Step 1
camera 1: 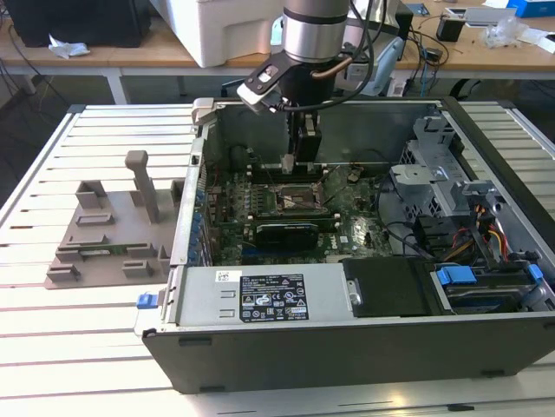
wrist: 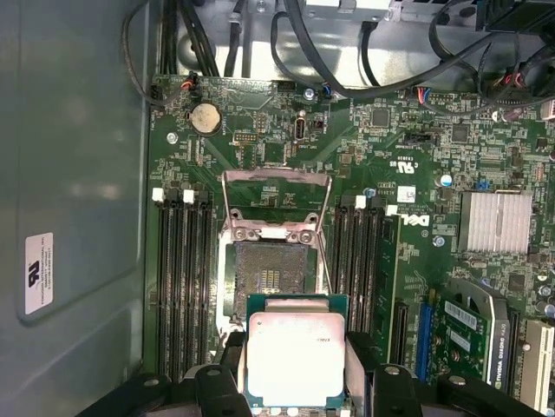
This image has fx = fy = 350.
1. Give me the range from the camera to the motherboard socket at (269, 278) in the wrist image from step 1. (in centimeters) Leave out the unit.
24.7
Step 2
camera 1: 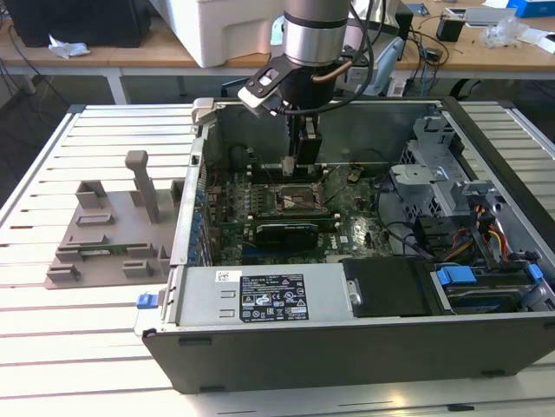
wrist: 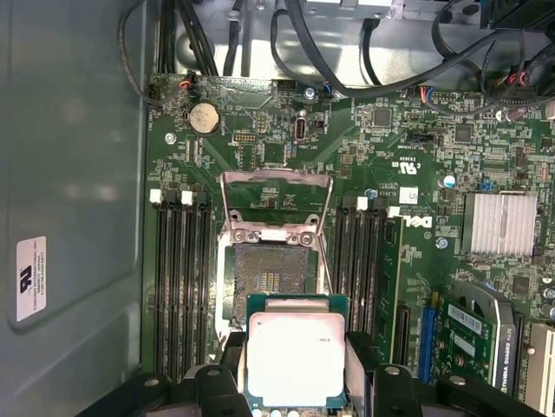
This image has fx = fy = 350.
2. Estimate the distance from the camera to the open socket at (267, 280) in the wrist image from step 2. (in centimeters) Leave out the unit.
24.2
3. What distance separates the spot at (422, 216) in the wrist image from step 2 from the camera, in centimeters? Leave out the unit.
24.6
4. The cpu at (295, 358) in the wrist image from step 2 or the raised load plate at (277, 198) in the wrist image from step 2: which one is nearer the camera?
cpu
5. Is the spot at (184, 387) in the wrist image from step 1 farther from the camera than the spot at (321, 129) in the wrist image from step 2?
no
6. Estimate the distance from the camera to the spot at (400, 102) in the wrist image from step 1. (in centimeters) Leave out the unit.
24.4
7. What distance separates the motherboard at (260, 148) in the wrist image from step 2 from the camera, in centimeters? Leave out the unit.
24.2
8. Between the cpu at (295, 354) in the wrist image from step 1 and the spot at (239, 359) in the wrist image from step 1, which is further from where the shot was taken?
cpu at (295, 354) in the wrist image from step 1
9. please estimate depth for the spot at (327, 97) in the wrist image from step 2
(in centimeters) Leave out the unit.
22.7
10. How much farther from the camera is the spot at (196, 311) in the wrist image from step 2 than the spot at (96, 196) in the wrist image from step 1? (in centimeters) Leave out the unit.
6.8
